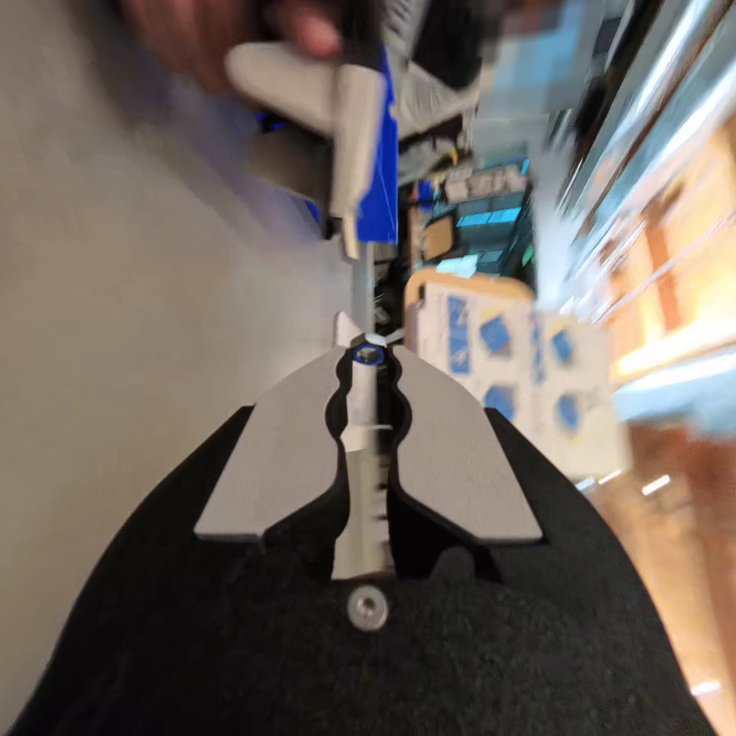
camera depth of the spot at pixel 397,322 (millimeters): 2382
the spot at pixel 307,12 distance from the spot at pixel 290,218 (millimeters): 259
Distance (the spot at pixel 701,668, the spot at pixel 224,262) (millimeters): 5590
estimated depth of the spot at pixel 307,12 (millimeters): 133
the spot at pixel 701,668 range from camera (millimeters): 3299
